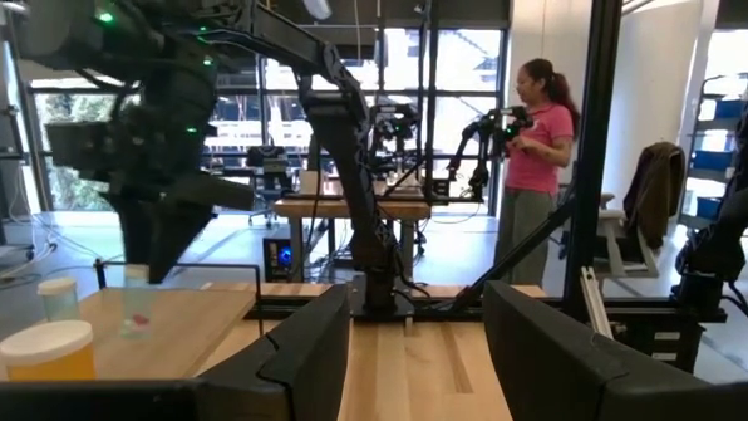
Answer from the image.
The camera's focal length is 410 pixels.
Estimate from the photo: is the bottle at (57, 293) more than 20 in from the gripper's fingertips in a straight line?
no
Does going left move the gripper away from the white cap at (52, 339)?
no
